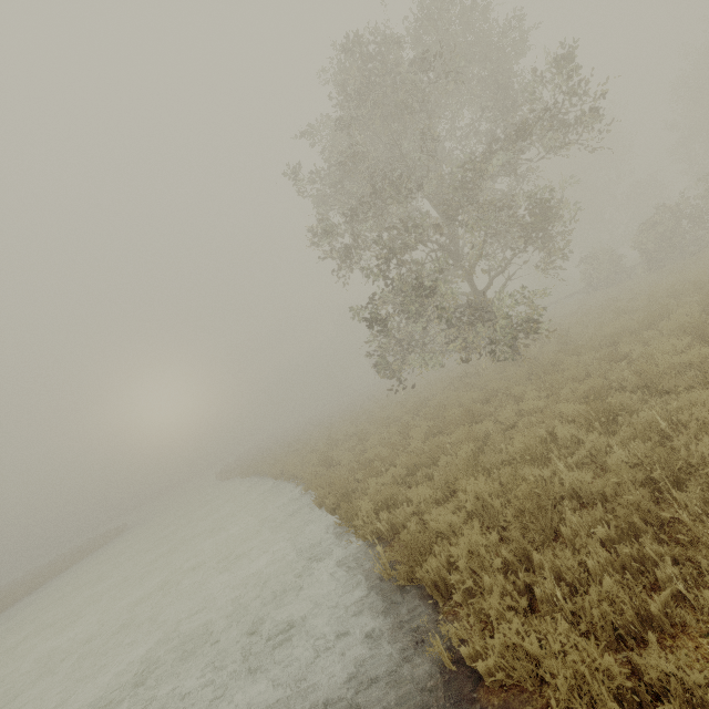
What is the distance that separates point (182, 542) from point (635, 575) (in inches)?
726

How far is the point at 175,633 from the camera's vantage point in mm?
7543

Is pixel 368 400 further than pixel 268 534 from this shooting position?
Yes

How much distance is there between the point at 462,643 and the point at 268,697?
8.47 feet

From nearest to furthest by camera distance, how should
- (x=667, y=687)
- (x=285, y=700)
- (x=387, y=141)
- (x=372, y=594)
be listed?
(x=667, y=687), (x=285, y=700), (x=372, y=594), (x=387, y=141)

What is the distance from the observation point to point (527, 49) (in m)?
12.9

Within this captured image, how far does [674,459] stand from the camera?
13.5 feet

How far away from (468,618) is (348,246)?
11.6 m

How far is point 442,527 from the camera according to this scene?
500 cm

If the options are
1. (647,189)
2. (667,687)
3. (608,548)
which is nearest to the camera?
(667,687)

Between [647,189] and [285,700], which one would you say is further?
[647,189]

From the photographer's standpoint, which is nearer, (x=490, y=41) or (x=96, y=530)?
(x=490, y=41)

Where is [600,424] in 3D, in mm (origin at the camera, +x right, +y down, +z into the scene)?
(4096, 1169, 5891)

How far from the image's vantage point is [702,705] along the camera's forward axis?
2.12m

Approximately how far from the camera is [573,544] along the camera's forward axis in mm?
3863

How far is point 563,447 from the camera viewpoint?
597 cm

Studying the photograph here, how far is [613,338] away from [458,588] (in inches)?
376

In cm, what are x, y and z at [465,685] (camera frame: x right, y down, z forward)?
(99, 293, 314)

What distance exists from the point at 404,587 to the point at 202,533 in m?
14.8
